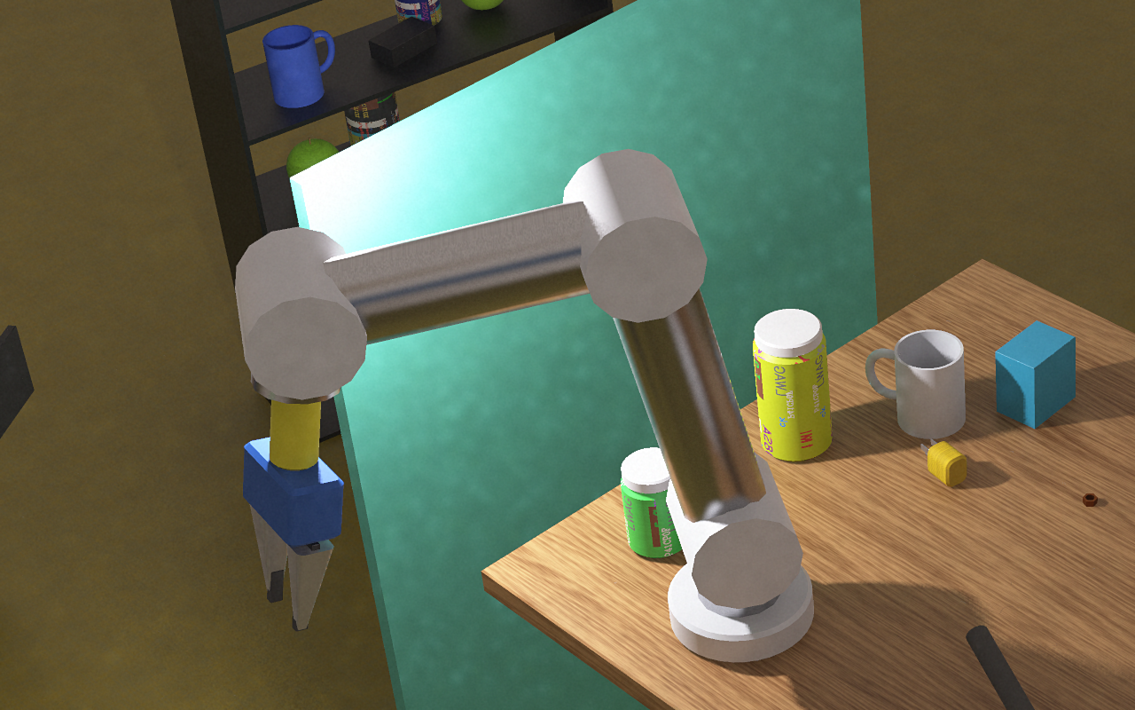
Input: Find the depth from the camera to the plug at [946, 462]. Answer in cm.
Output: It's roughly 273 centimeters from the lens.
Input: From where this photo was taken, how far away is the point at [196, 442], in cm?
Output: Its depth is about 413 centimeters.
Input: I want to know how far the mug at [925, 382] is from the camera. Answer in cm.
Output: 278 centimeters.
